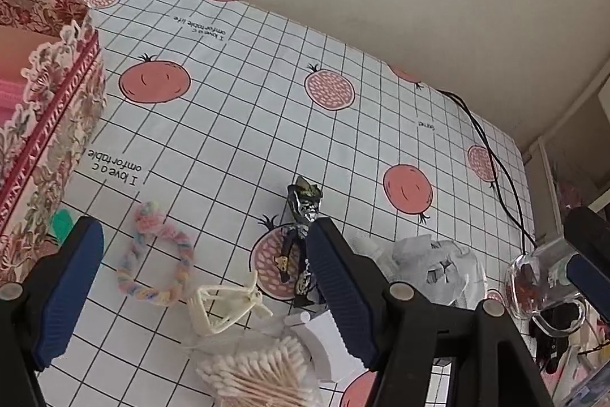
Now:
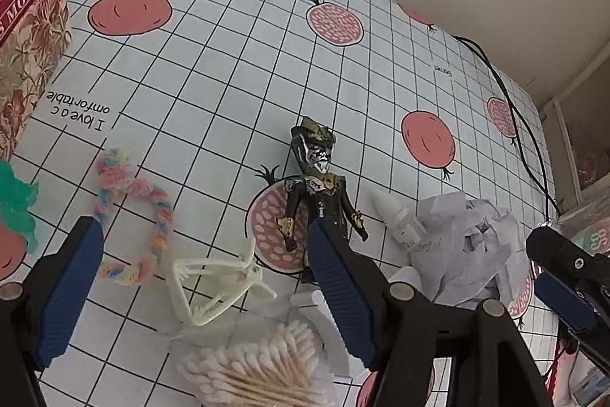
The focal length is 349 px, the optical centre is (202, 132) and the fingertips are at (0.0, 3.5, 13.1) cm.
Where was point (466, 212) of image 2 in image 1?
[431, 251]
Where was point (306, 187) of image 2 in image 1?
[298, 232]
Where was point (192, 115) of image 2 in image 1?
[208, 173]
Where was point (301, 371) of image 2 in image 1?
[292, 375]
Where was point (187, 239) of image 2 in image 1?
[204, 273]
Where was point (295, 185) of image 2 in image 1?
[289, 231]
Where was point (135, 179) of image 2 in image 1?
[163, 225]
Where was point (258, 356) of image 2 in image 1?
[259, 361]
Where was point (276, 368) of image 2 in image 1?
[273, 371]
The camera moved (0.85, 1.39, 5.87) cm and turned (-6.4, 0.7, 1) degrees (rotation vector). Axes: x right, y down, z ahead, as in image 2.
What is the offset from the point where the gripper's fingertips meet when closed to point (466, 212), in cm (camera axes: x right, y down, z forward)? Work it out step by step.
Match in image 1: (431, 251)
Lens distortion: too large to triangulate
Depth: about 17.6 cm
Right of the camera: about 17.3 cm
Down from the camera: about 5.2 cm
Offset = (right, down, depth) - fingertips = (17.3, 5.2, 17.6) - (0.0, 3.5, 13.1) = (17.3, 1.7, 4.5) cm
Between the fingers? no
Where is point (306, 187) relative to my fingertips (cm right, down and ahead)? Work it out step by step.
Match in image 1: (298, 232)
Lens distortion: too large to triangulate
Depth: about 20.2 cm
Right of the camera: about 6.2 cm
Down from the camera: about 3.3 cm
Offset = (right, down, depth) - fingertips = (6.2, 3.3, 20.2) - (0.0, 3.5, 13.1) = (6.2, -0.2, 7.1) cm
Between the fingers? no
